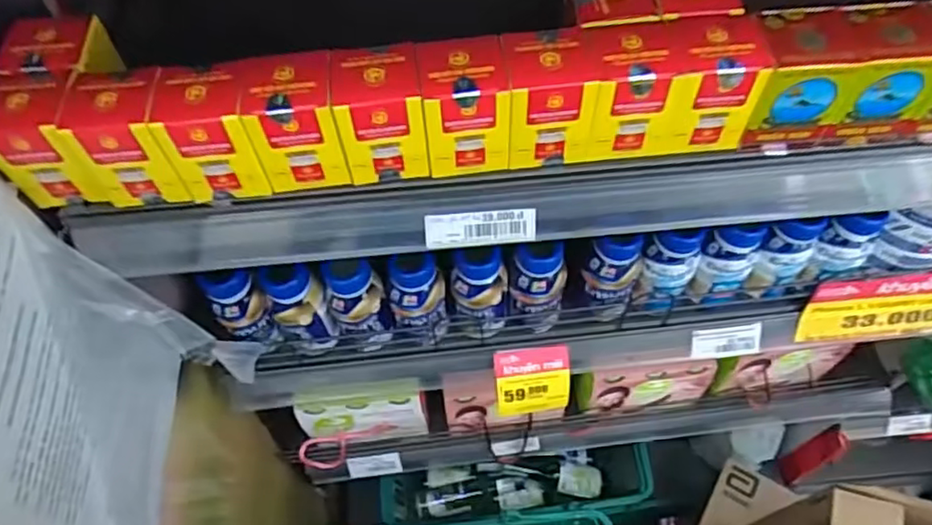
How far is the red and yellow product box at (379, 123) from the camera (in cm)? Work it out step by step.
Edge pixels: (370, 48), (385, 180)
Physical span ≈ 8.9 cm
Span in the image = sqrt((385 - 370)^2 + (180 - 48)^2) = 133 px
Focal length ≈ 620 px
Depth = focal length * physical span / span in the image = 620 * 8.9 / 133 = 41.5 cm
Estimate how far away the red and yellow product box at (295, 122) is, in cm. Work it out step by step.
Edge pixels: (279, 55), (303, 190)
Physical span ≈ 9.0 cm
Span in the image = sqrt((303 - 279)^2 + (190 - 55)^2) = 137 px
Depth = focal length * physical span / span in the image = 620 * 9.0 / 137 = 40.7 cm
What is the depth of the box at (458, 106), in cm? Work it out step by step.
Edge pixels: (458, 39), (473, 174)
Physical span ≈ 9.0 cm
Span in the image = sqrt((473 - 458)^2 + (174 - 39)^2) = 136 px
Depth = focal length * physical span / span in the image = 620 * 9.0 / 136 = 41.0 cm
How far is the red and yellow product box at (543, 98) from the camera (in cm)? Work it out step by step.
Edge pixels: (551, 30), (551, 163)
Physical span ≈ 8.9 cm
Span in the image = 163 - 30 = 133 px
Depth = focal length * physical span / span in the image = 620 * 8.9 / 133 = 41.5 cm
